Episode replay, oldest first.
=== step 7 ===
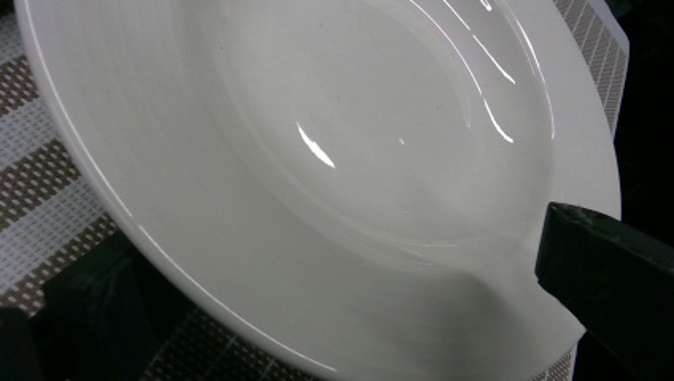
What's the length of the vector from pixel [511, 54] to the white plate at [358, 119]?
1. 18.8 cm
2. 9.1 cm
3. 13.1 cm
2.
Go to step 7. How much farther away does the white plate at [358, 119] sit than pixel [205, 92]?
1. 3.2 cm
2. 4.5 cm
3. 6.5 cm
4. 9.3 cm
2.
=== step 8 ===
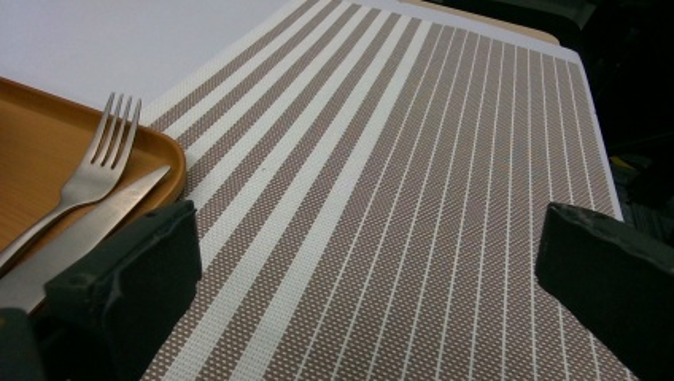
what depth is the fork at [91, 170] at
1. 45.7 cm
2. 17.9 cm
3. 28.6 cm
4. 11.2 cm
2.
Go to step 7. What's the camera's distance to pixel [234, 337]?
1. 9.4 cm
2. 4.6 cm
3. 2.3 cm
1.
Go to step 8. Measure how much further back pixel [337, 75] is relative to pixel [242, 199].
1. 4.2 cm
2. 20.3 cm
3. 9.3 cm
3.
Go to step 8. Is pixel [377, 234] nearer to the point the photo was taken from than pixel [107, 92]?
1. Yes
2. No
1.
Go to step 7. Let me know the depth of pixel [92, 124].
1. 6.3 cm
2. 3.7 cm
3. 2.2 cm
1.
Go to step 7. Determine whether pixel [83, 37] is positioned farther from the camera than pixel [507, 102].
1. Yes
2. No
2.
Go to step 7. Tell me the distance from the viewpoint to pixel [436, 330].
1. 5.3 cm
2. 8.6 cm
2.
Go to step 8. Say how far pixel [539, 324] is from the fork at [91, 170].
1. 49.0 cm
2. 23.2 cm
2.
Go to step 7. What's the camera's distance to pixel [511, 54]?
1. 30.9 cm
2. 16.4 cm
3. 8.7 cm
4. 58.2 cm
2.
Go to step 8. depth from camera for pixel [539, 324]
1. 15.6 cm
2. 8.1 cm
1.
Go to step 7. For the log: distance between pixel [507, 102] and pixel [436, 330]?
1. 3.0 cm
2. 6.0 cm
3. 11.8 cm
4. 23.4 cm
3.
